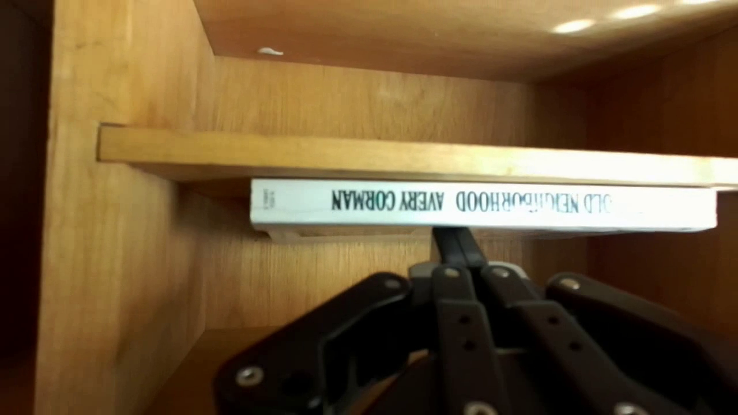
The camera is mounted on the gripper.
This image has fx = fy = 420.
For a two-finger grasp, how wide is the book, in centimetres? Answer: 1.5
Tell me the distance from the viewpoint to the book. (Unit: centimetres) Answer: 13.8
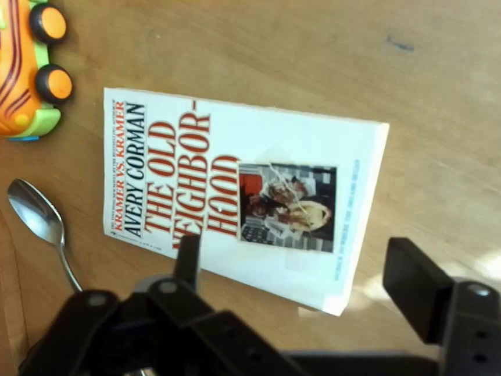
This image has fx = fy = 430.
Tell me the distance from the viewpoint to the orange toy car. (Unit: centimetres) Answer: 29.9
